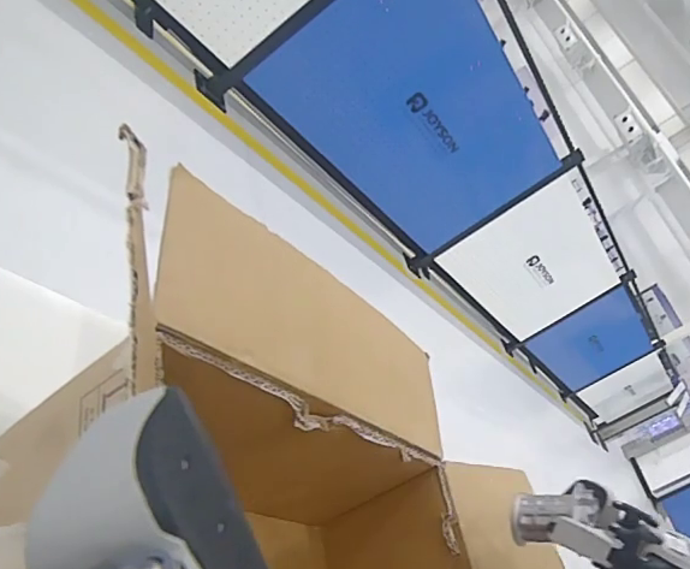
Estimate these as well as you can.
Give me the range from the camera to the surface at (x=671, y=128). Use a full sentence.
From the look of it, the surface at (x=671, y=128) is 8.55 m from the camera.
How much is the distance from the surface at (x=465, y=166) to the surface at (x=527, y=140)? Use a full sentence.
A straight line from the surface at (x=465, y=166) to the surface at (x=527, y=140) would be 0.33 m long.
Order the surface at (x=534, y=265) and the surface at (x=266, y=58) by distance to the camera: which is closest? Use a full sentence.
Of the surface at (x=534, y=265) and the surface at (x=266, y=58), the lower depth value goes to the surface at (x=266, y=58).
